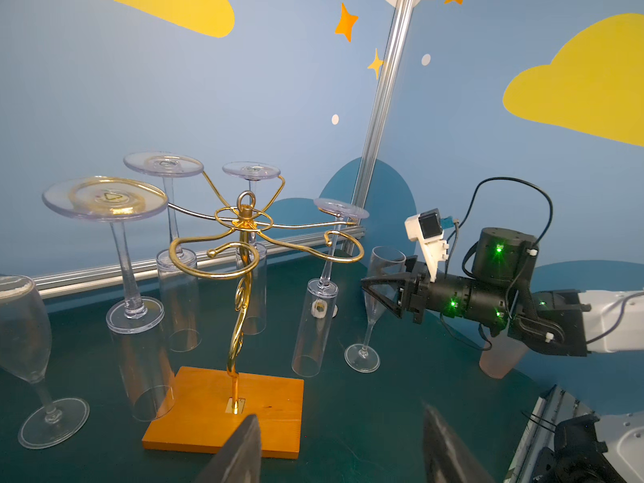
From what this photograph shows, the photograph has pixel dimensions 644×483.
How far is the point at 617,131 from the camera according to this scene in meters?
0.495

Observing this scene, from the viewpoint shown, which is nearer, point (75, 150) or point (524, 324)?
point (524, 324)

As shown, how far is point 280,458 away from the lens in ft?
1.208

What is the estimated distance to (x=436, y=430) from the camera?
0.244ft

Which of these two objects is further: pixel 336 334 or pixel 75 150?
pixel 336 334

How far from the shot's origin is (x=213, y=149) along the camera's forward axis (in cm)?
61.8

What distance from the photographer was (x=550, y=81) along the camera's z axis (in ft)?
1.850

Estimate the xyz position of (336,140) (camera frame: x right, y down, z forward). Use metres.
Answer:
(0.046, -0.271, 0.827)

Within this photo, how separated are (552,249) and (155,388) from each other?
2.519 feet

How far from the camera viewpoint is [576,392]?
563 millimetres

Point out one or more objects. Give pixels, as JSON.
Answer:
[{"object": "wine glass rack", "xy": [245, 221]}]

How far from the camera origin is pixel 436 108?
74.6cm

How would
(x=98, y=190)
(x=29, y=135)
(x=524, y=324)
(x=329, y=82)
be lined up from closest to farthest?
1. (x=98, y=190)
2. (x=524, y=324)
3. (x=29, y=135)
4. (x=329, y=82)

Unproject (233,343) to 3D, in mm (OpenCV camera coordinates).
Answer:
(-107, 118, 329)

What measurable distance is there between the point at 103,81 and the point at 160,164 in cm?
29.5

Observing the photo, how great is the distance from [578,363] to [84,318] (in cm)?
104.6

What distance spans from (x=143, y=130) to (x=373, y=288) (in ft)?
1.599

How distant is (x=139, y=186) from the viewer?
0.796 ft
